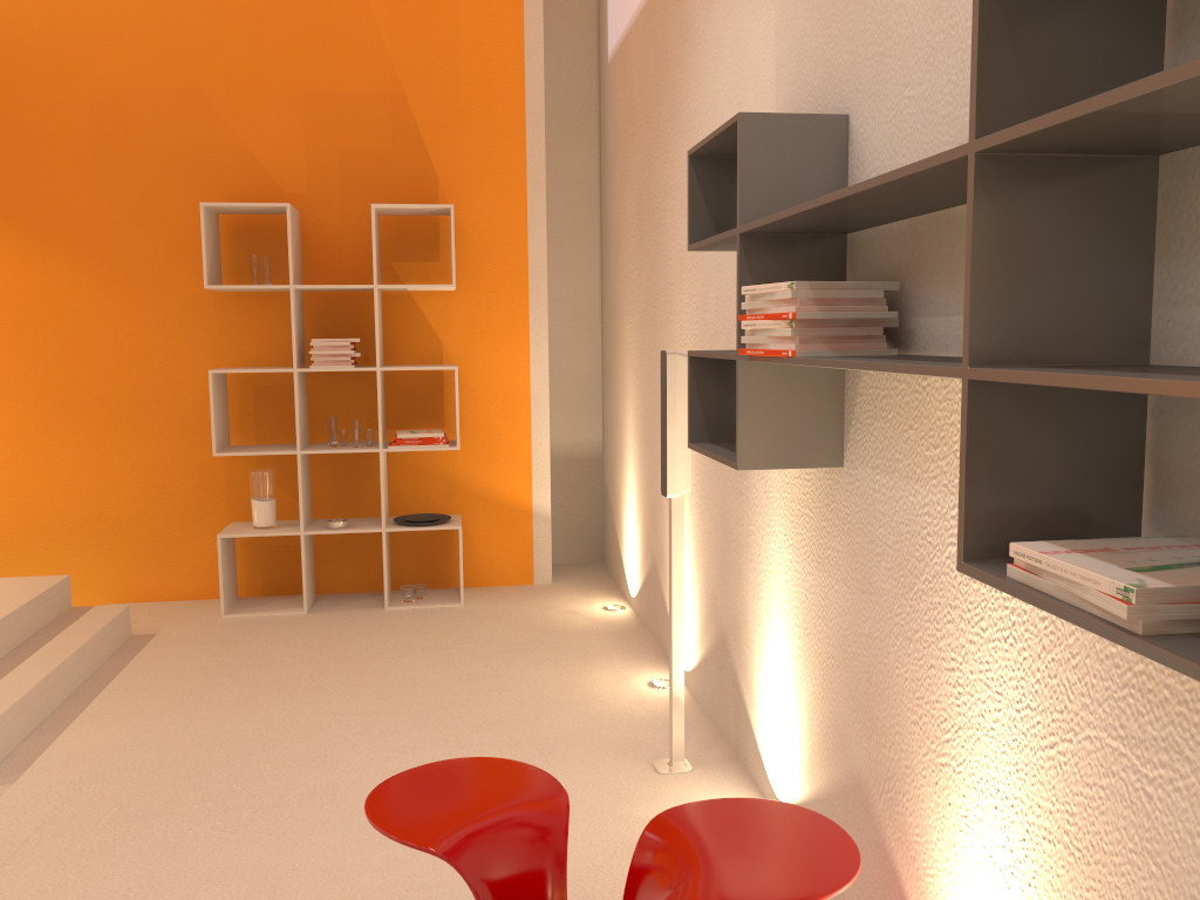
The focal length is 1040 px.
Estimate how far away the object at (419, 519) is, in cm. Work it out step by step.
Edges: (393, 518), (451, 518)
True span ≈ 29.5 cm
Span in the image = 451 − 393 = 58 px
Depth = focal length × true span ÷ span in the image = 1040 × 29.5 ÷ 58 = 529.0 cm
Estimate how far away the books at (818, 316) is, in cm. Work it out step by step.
Edges: (739, 316), (898, 314)
True span ≈ 32.3 cm
Span in the image = √((898 − 739)² + (316 − 314)²) = 159 px
Depth = focal length × true span ÷ span in the image = 1040 × 32.3 ÷ 159 = 211.3 cm
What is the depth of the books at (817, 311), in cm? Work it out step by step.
Edges: (741, 314), (893, 312)
True span ≈ 30.8 cm
Span in the image = √((893 − 741)² + (314 − 312)²) = 152 px
Depth = focal length × true span ÷ span in the image = 1040 × 30.8 ÷ 152 = 210.7 cm
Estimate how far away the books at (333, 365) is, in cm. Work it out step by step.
Edges: (311, 365), (356, 366)
True span ≈ 22.4 cm
Span in the image = √((356 − 311)² + (366 − 365)²) = 45 px
Depth = focal length × true span ÷ span in the image = 1040 × 22.4 ÷ 45 = 517.7 cm
